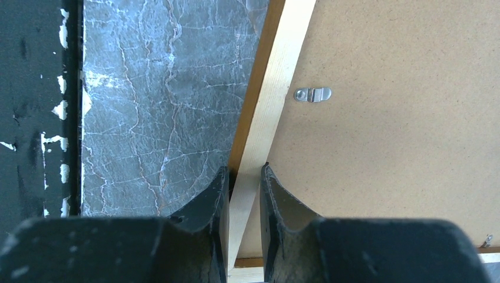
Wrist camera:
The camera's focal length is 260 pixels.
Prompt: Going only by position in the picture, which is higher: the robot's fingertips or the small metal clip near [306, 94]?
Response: The small metal clip near [306, 94].

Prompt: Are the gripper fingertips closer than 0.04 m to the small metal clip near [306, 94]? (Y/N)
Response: N.

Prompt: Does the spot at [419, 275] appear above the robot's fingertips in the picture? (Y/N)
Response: N.

